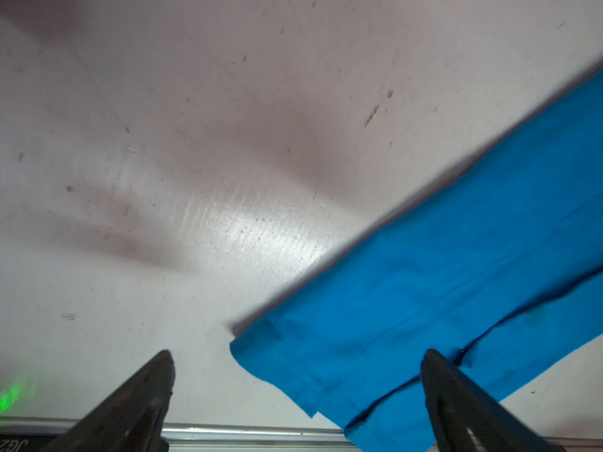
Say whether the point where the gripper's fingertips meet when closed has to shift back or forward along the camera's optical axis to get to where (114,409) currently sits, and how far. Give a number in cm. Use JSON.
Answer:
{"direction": "back", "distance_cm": 2.8}

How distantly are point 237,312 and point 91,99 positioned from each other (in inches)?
4.36

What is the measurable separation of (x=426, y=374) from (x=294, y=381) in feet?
0.346

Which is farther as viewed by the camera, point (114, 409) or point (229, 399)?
point (229, 399)

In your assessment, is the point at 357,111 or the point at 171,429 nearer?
the point at 357,111

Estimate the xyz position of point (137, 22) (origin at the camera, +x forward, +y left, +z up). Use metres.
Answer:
(0.082, 0.054, 0.063)

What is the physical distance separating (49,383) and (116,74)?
15.2 centimetres

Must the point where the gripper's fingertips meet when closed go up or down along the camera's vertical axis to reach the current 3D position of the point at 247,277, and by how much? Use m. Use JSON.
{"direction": "up", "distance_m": 0.024}

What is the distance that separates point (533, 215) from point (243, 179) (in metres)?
0.185

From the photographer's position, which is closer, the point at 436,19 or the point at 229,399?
the point at 436,19

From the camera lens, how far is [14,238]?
0.326 feet

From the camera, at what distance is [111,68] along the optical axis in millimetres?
85

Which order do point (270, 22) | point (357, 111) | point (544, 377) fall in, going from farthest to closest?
point (544, 377) → point (357, 111) → point (270, 22)

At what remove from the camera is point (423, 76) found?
0.113 meters

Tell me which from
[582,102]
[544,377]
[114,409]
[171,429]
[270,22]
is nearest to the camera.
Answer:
[114,409]

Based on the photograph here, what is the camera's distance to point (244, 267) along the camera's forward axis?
132 millimetres

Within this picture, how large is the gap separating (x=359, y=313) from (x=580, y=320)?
243 mm

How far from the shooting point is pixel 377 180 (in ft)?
0.426

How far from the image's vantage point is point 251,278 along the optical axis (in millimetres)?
136

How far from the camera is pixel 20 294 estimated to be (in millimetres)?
109

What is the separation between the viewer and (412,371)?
0.212 m

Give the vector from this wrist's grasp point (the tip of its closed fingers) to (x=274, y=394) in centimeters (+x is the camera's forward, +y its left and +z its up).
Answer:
(8.8, 1.7, -6.3)

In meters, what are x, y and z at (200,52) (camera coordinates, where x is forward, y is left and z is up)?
(0.089, 0.036, 0.058)

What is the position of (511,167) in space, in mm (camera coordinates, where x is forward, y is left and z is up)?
(144, -118, 31)

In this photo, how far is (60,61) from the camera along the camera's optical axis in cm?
8.1

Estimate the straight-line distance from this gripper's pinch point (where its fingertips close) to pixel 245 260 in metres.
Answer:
0.055

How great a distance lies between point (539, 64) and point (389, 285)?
12.9 centimetres
